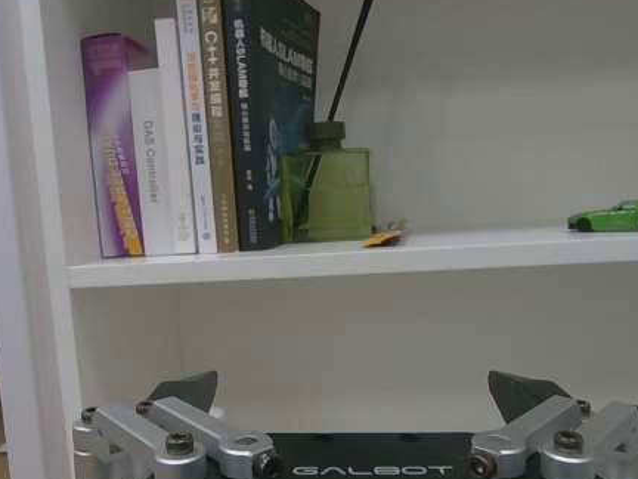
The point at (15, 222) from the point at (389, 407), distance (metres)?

0.531 metres

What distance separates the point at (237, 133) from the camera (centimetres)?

51.6 centimetres

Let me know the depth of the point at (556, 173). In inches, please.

26.1 inches

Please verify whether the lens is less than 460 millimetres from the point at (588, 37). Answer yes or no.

No

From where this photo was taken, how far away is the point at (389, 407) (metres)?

0.710 metres

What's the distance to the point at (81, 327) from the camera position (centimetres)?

51.0 centimetres

